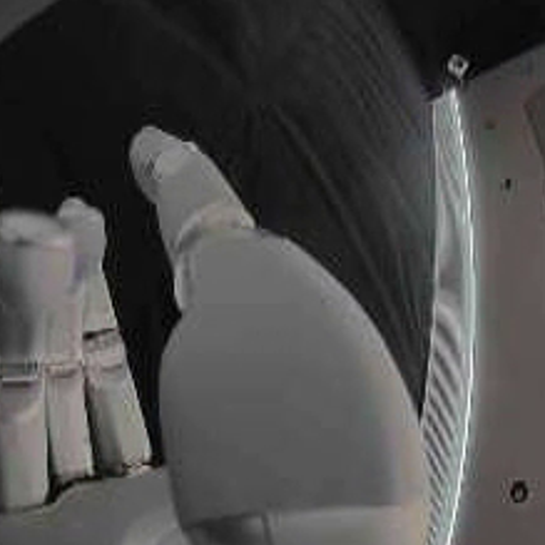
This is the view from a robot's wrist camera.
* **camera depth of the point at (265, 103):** 0.97 m
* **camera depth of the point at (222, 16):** 0.89 m
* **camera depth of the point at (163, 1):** 0.74 m
